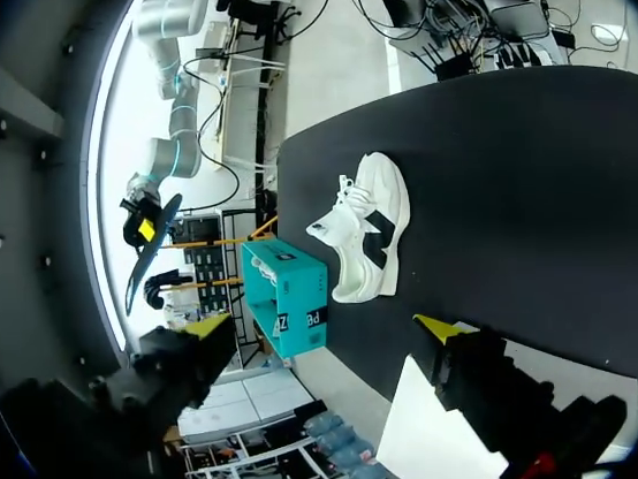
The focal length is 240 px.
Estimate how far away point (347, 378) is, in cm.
201.6
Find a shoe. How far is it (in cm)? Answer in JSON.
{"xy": [364, 227], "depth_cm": 41.4}
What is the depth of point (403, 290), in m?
0.450
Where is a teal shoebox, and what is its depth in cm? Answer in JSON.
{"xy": [287, 308], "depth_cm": 63.4}
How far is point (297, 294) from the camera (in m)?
0.643
